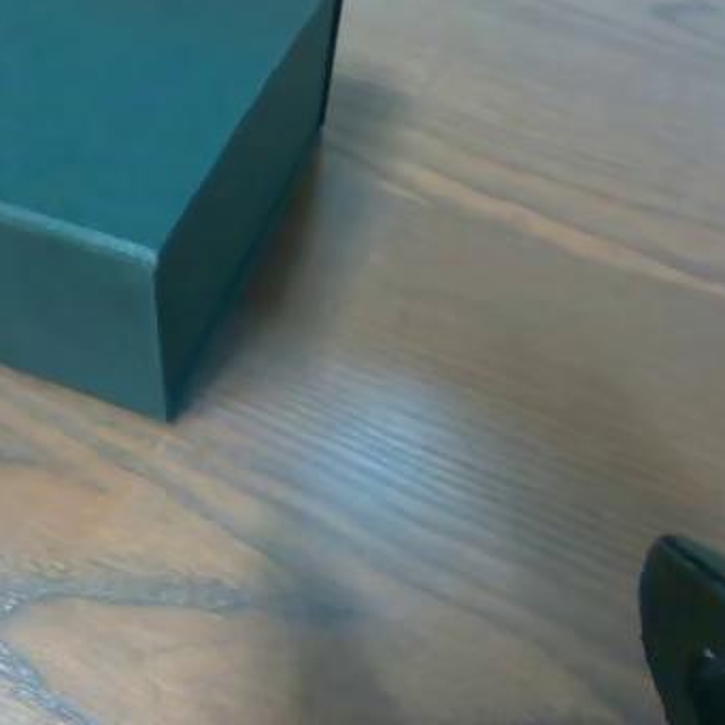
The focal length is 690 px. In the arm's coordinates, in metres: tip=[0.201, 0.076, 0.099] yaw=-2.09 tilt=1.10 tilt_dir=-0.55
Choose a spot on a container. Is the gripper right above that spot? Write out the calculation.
Container: pixel (5, 237)
Going straight down, the gripper lands: below the picture
Error right in the picture ≈ -0.075 m
Error up in the picture ≈ 0.100 m
Picture right, in the arm's axes = (cos(yaw), sin(yaw)) = (cos(-2.09), sin(-2.09)) = (-0.496, -0.868)
Picture up, in the arm's axes = (-sin(yaw), cos(yaw)) = (0.868, -0.496)
Move = error right × picture right + error up × picture up = -0.075 × (-0.496, -0.868) + 0.100 × (0.868, -0.496) = (0.124, 0.015) m
Goal = tip + move = (0.201, 0.076) + (0.124, 0.015) = (0.325, 0.091) m
Length of the move = √(0.124² + 0.015²) = 0.125 m
Lined up (within 0.02 m)? 0.125 ≥ 0.02, so no
